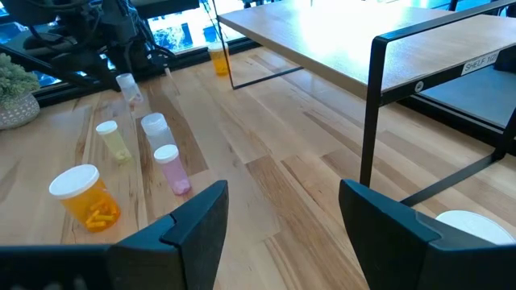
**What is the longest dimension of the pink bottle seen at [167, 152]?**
Roughly 66 millimetres.

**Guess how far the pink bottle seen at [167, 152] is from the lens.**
Roughly 294 millimetres.

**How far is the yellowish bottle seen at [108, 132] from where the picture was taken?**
Roughly 361 millimetres.

